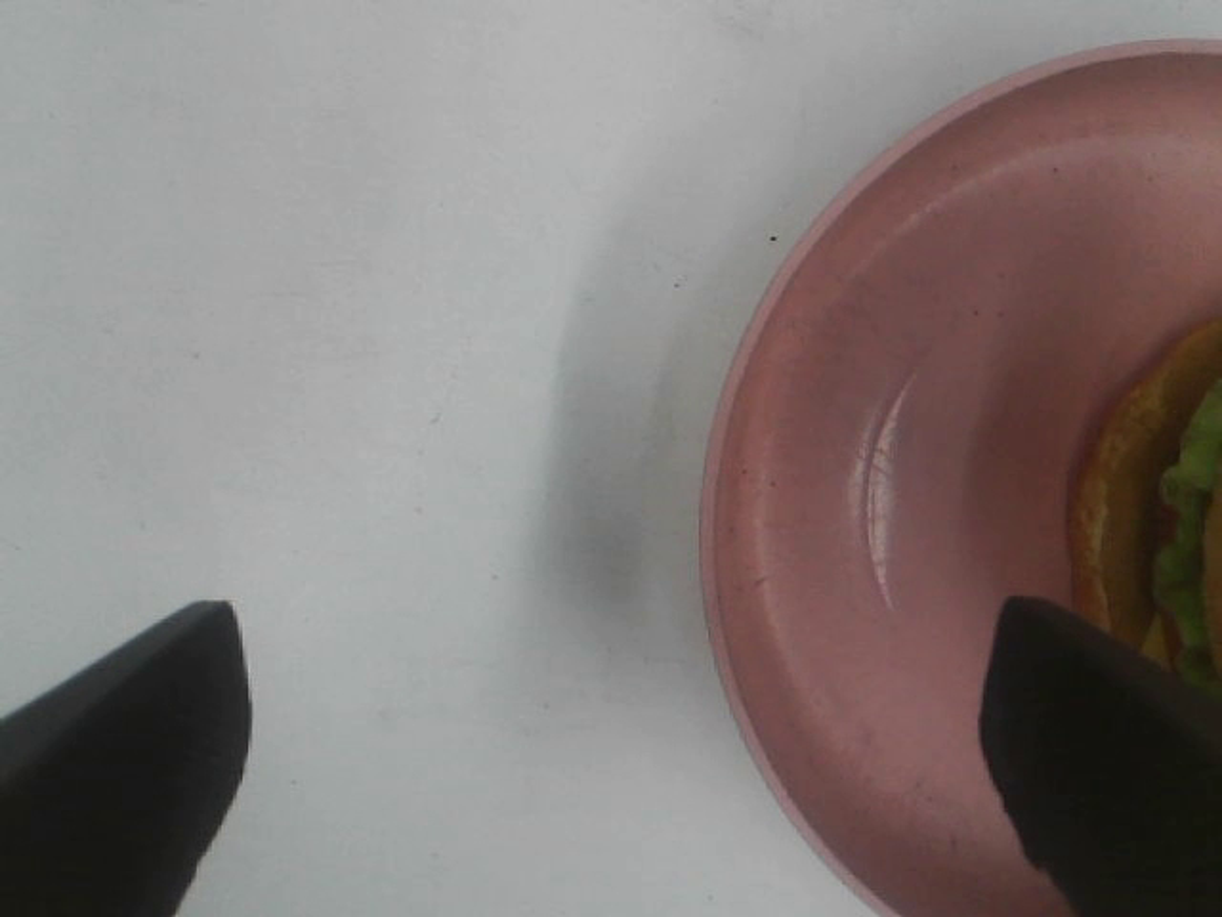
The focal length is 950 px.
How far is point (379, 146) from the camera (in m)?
0.231
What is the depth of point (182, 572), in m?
0.230
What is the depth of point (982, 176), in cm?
22.2
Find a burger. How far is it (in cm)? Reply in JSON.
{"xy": [1142, 507], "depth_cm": 20.1}
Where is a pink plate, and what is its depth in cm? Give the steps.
Location: (948, 333)
Edge pixels: (841, 870), (1042, 68)
Size in the image = √((1042 - 841)² + (870 - 68)²) = 827 px
True size ≈ 18.0 cm
Depth = focal length × true size / size in the image = 950 × 18.0 / 827 = 20.7 cm
